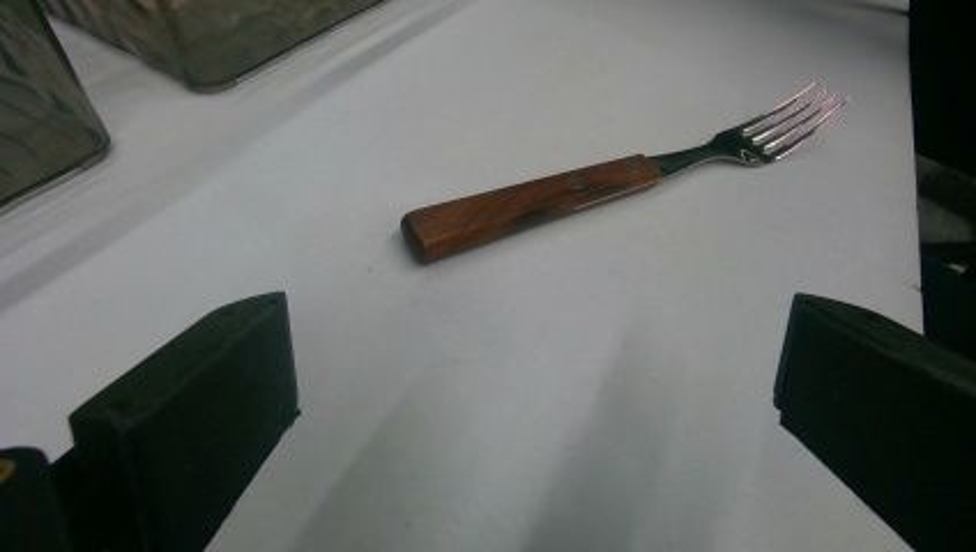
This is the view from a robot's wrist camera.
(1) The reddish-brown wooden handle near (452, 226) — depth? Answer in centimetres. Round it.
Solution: I'd estimate 15 centimetres.
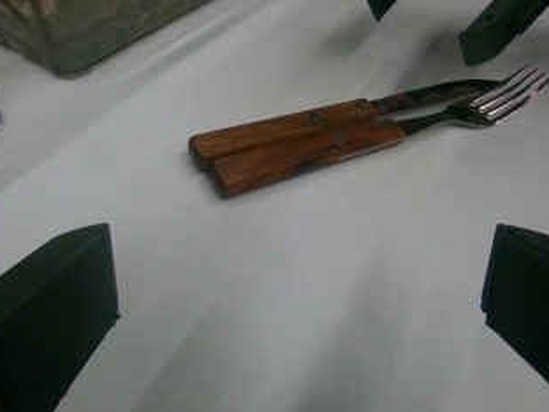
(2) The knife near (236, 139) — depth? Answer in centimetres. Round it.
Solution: I'd estimate 17 centimetres.
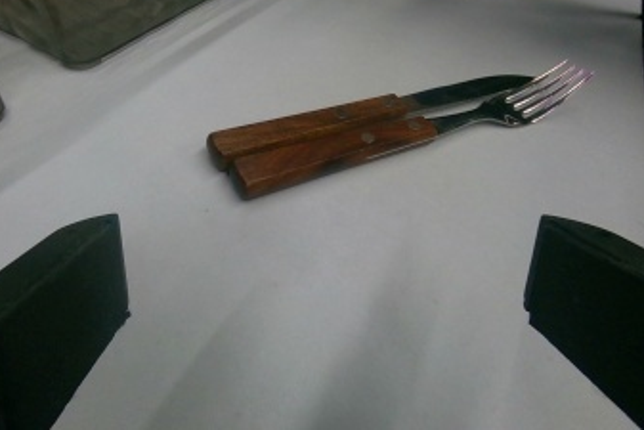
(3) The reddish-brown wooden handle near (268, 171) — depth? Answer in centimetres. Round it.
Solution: I'd estimate 16 centimetres.
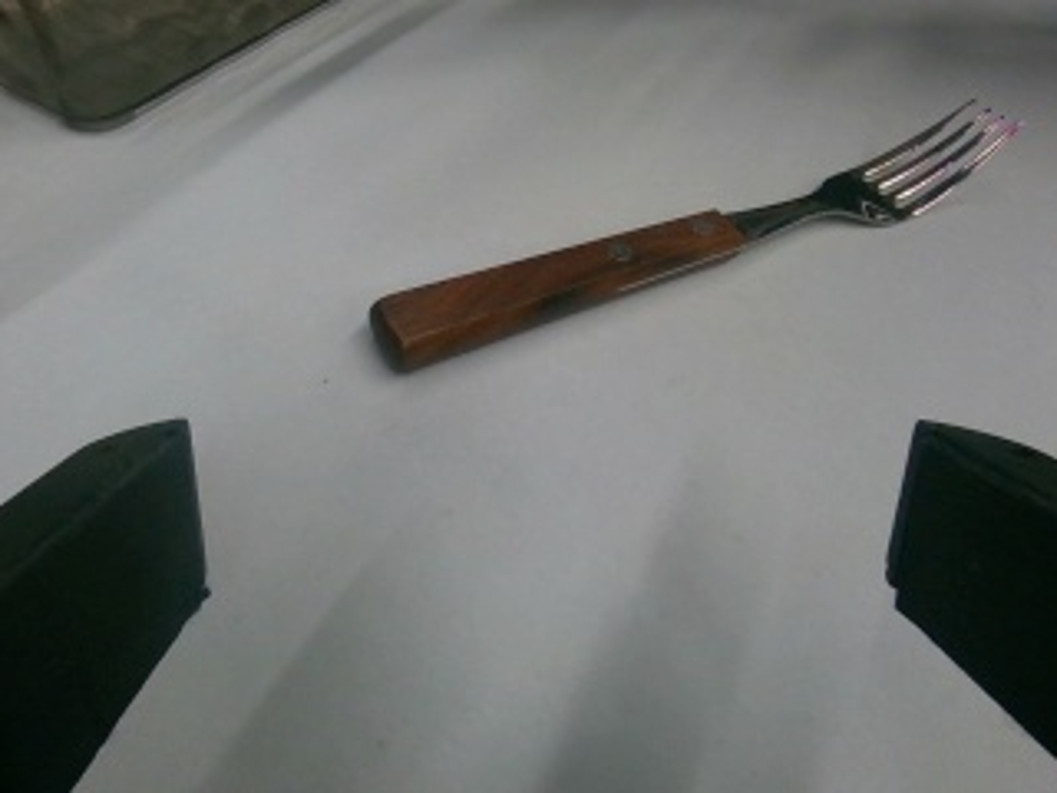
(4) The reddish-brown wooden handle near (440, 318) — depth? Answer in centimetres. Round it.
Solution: I'd estimate 15 centimetres.
